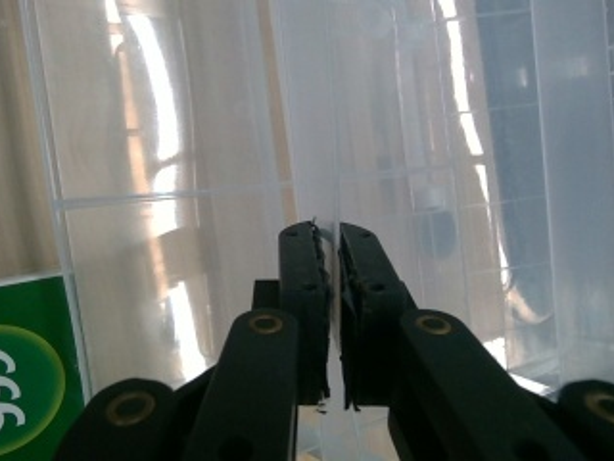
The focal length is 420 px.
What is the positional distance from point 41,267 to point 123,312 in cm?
5.5

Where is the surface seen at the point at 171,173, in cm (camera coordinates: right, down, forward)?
(-9.0, -3.8, 27.4)

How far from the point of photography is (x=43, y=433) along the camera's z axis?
0.18m

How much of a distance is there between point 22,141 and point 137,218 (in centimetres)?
7.8

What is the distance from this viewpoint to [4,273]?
231 mm

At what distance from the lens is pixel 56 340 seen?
0.18m

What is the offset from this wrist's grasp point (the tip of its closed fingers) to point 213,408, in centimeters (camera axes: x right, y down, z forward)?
(-1.5, 1.6, -6.0)

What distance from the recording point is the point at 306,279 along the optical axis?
0.281ft

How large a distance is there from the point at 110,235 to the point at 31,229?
0.143 ft

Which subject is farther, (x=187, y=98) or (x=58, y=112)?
(x=187, y=98)

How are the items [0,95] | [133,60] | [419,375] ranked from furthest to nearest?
[133,60], [0,95], [419,375]

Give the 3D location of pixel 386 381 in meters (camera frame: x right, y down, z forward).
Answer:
(0.015, 0.029, 0.082)

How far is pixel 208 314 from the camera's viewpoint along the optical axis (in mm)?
282

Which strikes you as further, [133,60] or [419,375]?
[133,60]

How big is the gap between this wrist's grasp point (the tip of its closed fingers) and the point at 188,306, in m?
0.19

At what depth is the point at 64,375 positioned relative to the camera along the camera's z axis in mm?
181

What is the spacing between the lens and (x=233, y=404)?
54mm

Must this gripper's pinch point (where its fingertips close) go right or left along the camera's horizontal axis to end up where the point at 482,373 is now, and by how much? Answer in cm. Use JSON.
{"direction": "right", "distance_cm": 2.2}

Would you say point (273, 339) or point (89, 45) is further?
point (89, 45)

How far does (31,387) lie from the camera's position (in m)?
0.17

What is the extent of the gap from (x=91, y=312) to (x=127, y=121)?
0.402 feet

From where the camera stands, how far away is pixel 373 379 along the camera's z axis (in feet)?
0.27

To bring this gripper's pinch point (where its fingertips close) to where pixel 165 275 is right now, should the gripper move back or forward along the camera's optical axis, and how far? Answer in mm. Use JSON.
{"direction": "forward", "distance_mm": 159}

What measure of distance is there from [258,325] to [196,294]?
219mm

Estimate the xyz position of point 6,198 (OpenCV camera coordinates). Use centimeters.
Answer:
(-17.4, -1.8, 23.2)

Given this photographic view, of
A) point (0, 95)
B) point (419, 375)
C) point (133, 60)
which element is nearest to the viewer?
point (419, 375)
